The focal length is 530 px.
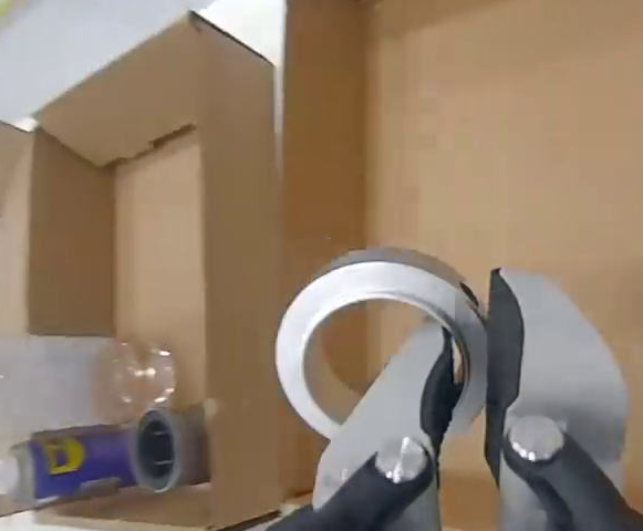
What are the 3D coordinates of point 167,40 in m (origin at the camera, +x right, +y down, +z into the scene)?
(-0.095, -0.144, 0.389)

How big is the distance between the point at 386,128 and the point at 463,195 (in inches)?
2.89

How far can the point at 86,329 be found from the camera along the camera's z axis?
50.0cm

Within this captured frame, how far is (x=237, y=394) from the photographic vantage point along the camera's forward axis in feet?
1.11

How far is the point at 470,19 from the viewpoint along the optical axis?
31.1 cm

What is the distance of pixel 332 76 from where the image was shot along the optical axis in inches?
13.41

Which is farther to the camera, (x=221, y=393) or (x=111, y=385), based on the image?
(x=111, y=385)

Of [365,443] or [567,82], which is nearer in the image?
[365,443]

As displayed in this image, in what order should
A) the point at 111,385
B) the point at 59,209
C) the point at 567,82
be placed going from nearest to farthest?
the point at 567,82, the point at 111,385, the point at 59,209

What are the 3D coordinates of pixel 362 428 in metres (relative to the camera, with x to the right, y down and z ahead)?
(0.007, 0.030, 0.096)

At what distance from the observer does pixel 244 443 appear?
0.33m

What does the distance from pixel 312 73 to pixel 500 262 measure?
0.16 metres

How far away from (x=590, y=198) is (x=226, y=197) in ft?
0.73

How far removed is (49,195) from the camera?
20.11 inches

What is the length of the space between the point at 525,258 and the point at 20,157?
0.47 m

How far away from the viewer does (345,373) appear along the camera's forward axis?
1.022 feet

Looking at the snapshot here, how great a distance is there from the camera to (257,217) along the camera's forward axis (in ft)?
1.25

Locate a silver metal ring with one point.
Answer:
(303, 346)
